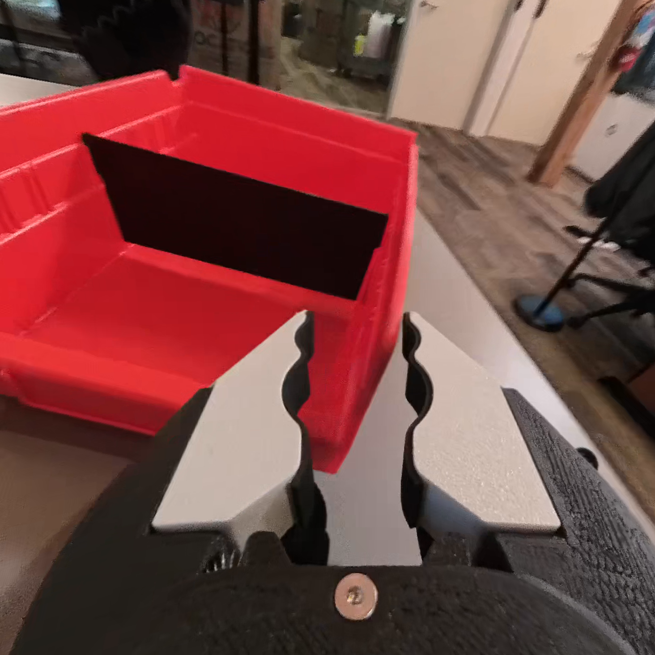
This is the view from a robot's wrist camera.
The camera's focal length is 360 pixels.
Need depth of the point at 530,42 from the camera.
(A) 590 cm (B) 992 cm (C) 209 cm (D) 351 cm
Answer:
D
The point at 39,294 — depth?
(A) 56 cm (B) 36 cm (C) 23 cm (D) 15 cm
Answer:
C
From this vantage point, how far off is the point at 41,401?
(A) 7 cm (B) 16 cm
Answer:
B
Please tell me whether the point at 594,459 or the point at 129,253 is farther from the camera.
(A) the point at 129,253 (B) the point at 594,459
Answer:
A
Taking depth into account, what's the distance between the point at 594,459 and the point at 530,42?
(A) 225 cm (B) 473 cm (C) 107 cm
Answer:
B
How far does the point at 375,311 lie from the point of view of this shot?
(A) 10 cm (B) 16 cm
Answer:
B
